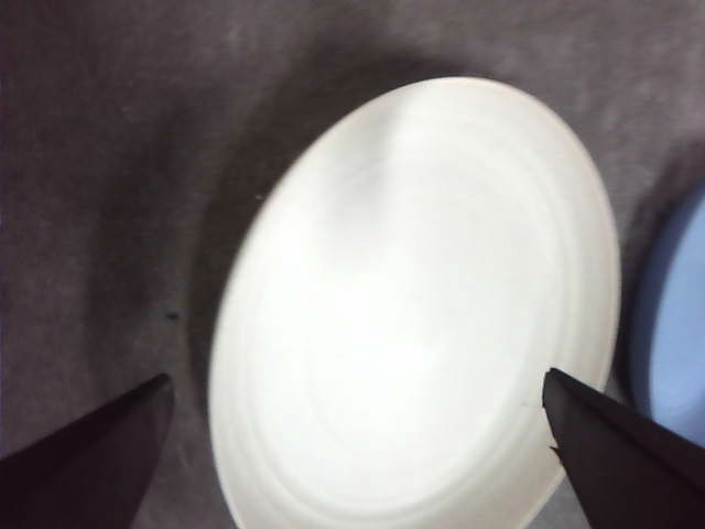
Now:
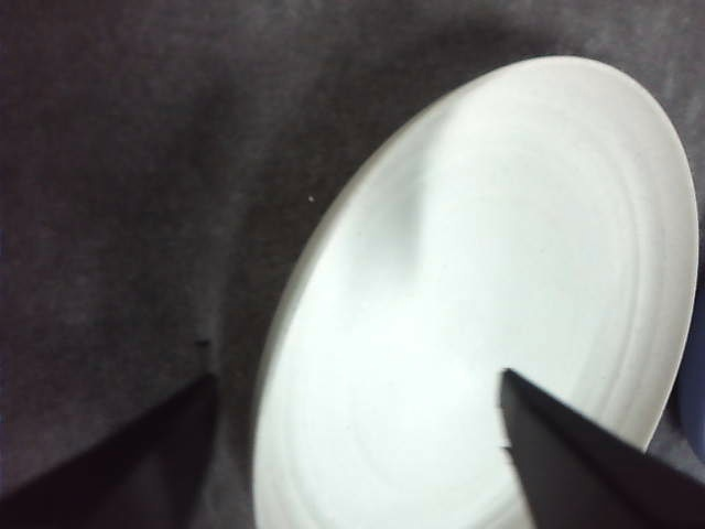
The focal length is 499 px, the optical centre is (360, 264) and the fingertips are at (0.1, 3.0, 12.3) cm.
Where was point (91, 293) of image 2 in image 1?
[80, 272]
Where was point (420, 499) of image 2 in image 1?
[378, 468]
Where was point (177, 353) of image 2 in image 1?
[151, 324]
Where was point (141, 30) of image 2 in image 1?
[115, 69]
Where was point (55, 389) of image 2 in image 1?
[53, 350]
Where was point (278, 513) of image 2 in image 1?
[240, 462]
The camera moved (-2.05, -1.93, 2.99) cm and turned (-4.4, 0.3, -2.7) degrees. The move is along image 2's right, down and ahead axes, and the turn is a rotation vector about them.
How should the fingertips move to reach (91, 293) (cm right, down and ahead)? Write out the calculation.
In image 1: (80, 272)
Lens distortion: small
Without the rotation = (80, 272) rotated by (4.4, -0.3, 2.7) degrees = (77, 220)
Shift in y = 220 - 293 = -73 px
Pixels from centre = 220 - 264 = -44 px
Depth = (focal length * move down - pixels from centre * move ahead) / shift = (499 * (-1.93) - (-44) * 2.99) / (-73) = (-963.07 - (-131.56)) / (-73) = -831.51 / (-73) = 11.4 cm
Right of the camera = (x - centre x) * depth / focal length = (91 - 360) * 11.4 / 499 = -6.1 cm
Down from the camera = (y - centre y) * depth / focal length = (293 - 264) * 11.4 / 499 = 0.7 cm
Offset = (right, down, depth) - fingertips = (-6.1, 0.7, 11.4) - (0.1, 3.0, 12.3) = (-6.2, -2.3, -0.9) cm
Between the fingers? no
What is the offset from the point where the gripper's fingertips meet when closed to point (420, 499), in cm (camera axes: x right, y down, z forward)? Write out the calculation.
In image 1: (378, 468)
Lens distortion: small
Without the rotation = (378, 468) rotated by (4.4, -0.3, 2.7) degrees = (366, 425)
Shift in y = 425 - 499 = -74 px
Pixels from centre = 425 - 264 = 161 px
Depth = (focal length * move down - pixels from centre * move ahead) / shift = (499 * (-1.93) - 161 * 2.99) / (-74) = (-963.07 - 481.39) / (-74) = -1444.46 / (-74) = 19.5 cm
Right of the camera = (x - centre x) * depth / focal length = (420 - 360) * 19.5 / 499 = 2.3 cm
Down from the camera = (y - centre y) * depth / focal length = (499 - 264) * 19.5 / 499 = 9.2 cm
Offset = (right, down, depth) - fingertips = (2.3, 9.2, 19.5) - (0.1, 3.0, 12.3) = (2.2, 6.2, 7.2) cm
Between the fingers? no
